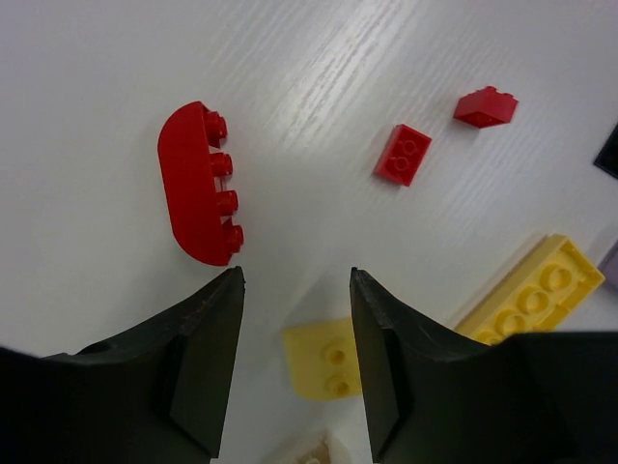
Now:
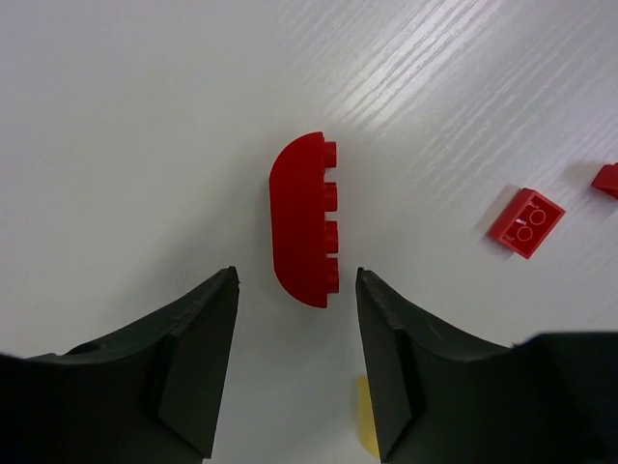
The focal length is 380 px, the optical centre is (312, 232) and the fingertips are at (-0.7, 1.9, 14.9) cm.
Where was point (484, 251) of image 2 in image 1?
[371, 187]
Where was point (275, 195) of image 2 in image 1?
[165, 165]
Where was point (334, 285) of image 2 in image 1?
[234, 246]
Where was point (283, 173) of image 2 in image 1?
[170, 143]
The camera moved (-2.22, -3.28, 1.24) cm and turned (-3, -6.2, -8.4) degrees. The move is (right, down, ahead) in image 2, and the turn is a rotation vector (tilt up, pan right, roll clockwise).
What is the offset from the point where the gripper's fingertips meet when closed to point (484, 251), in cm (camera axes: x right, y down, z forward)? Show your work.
Match in image 1: (371, 187)
Lens distortion: small
Without the rotation = (371, 187) rotated by (3, 6.2, 8.4) degrees = (422, 178)
Disparity in y = 178 - 251 = -73 px
Pixels from centre = 178 - 232 = -54 px
Depth = (focal length * move down - pixels from centre * move ahead) / disparity = (380 * (-3.28) - (-54) * 1.24) / (-73) = (-1246.4 - (-66.96)) / (-73) = -1179.44 / (-73) = 16.2 cm
Right of the camera = (x - centre x) * depth / focal length = (484 - 312) * 16.2 / 380 = 7.3 cm
Down from the camera = (y - centre y) * depth / focal length = (251 - 232) * 16.2 / 380 = 0.8 cm
From the fingertips = (right, down, depth) - fingertips = (7.3, 0.8, 16.2) - (-0.7, 1.9, 14.9) = (8.0, -1.1, 1.3) cm
Is that point where the fingertips would close? no
